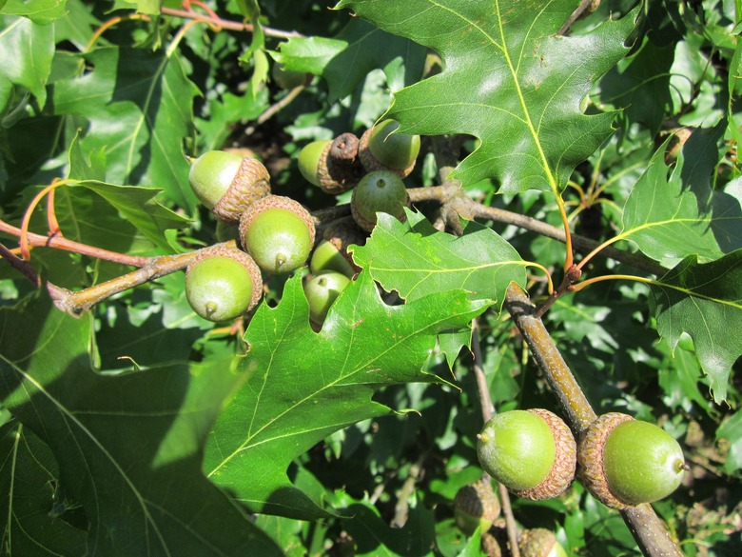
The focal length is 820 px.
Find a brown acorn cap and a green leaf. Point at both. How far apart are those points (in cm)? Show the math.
Brown acorn cap: at (559, 460), depth: about 18.9 cm
Green leaf: at (319, 383), depth: about 18.2 cm
Difference across the image: about 5.8 cm
Depth difference = 18.9 - 18.2 = 0.7 cm
Total distance = sqrt(difference across the image^2 + depth difference^2) = sqrt(5.8^2 + 0.7^2) = 5.8 cm
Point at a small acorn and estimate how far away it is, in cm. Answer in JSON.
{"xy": [629, 461], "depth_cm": 17.9}
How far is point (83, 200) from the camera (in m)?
0.233
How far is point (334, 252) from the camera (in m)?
0.228
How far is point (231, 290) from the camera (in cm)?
20.5
